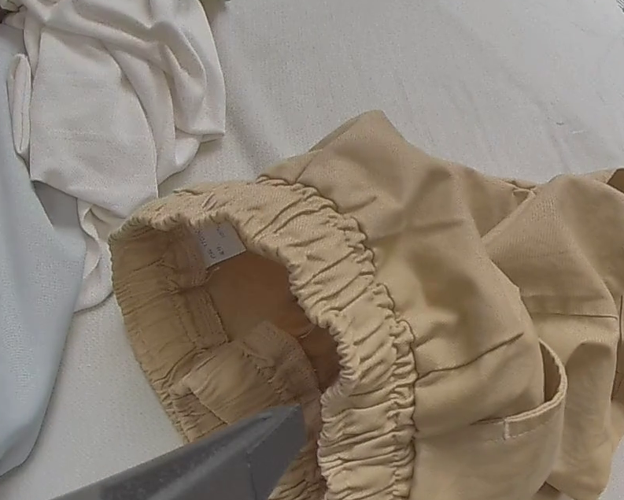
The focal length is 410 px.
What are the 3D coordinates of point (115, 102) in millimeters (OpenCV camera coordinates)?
(-97, -65, 193)

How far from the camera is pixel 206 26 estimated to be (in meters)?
0.239

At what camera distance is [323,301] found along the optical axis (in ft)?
0.354

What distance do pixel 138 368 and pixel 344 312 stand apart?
0.120m

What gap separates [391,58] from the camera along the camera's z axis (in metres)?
0.326

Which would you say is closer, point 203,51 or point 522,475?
point 522,475

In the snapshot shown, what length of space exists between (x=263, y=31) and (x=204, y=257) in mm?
180

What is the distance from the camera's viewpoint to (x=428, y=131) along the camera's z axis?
30.5 centimetres

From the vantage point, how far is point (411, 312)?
0.124 meters

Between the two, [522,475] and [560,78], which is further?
[560,78]

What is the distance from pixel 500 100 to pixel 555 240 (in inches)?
9.49

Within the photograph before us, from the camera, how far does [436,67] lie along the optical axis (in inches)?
13.51

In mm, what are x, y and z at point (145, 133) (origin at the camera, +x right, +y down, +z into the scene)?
(-84, -53, 202)

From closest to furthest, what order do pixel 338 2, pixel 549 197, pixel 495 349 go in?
pixel 495 349, pixel 549 197, pixel 338 2

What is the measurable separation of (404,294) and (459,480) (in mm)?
66

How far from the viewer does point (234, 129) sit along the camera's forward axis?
248 millimetres

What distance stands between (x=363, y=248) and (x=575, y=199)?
0.157 m

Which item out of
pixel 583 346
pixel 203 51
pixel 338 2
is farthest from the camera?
pixel 338 2

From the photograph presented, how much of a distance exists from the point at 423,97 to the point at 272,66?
0.422 ft

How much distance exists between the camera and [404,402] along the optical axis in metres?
0.116

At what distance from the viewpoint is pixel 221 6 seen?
0.279 meters

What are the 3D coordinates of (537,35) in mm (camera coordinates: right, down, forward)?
(302, -313, 471)

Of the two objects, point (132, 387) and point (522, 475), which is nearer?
point (522, 475)
